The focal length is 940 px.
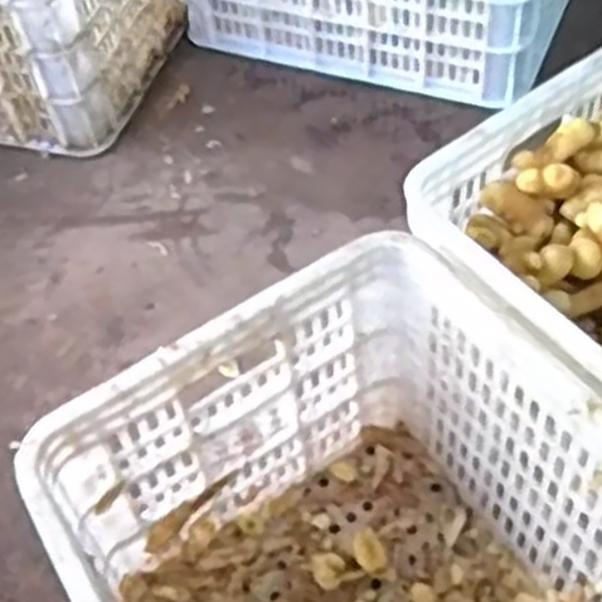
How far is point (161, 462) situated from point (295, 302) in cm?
17.5

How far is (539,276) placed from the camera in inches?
31.87

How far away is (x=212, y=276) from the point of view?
111.6 cm

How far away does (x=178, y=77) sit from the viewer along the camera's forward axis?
139.6cm

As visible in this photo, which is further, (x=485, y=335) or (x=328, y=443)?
(x=328, y=443)

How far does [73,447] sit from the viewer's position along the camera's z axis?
699mm

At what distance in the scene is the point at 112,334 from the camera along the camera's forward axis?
107.4 centimetres

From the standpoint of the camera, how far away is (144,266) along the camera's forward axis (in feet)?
3.76

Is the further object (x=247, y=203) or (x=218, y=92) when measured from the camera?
(x=218, y=92)

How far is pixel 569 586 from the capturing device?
81.6 cm

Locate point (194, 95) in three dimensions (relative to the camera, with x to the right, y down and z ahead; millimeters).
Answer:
(-156, -302, 1367)

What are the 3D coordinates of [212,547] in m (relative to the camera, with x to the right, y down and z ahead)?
(-0.083, 0.230, 0.899)

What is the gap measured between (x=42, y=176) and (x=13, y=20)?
220 mm

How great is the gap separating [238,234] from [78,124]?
0.28 meters

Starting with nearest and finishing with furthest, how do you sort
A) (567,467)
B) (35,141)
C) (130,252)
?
(567,467) → (130,252) → (35,141)

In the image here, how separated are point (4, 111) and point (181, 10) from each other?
1.129ft

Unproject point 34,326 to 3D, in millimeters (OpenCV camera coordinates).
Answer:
(-311, 30, 1102)

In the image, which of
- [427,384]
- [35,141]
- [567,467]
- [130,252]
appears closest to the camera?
[567,467]

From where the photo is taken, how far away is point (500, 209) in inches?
34.18

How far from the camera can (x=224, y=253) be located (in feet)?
3.77

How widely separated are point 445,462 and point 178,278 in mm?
390

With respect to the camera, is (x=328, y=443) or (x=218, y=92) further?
(x=218, y=92)

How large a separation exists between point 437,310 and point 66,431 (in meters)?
0.31
